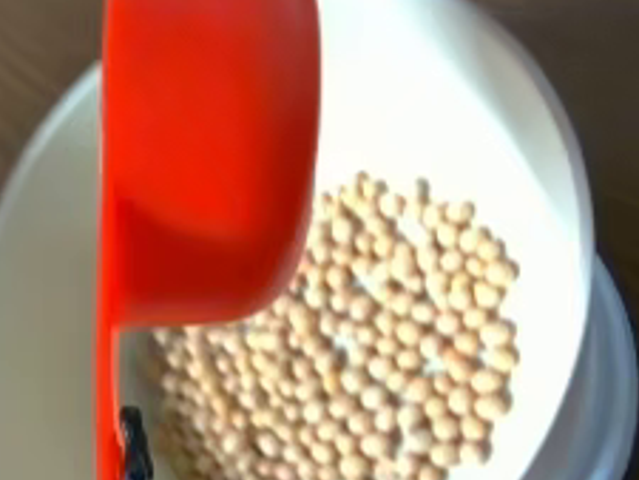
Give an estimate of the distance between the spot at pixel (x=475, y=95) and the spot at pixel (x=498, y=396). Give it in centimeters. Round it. Close to 7cm.
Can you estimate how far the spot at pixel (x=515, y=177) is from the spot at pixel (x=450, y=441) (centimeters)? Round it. Close to 7cm.
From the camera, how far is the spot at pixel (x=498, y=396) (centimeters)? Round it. 25cm, roughly.
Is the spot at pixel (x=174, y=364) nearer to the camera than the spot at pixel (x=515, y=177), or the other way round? The spot at pixel (x=515, y=177) is closer to the camera.
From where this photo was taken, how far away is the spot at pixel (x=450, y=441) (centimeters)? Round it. Maybe 25cm.
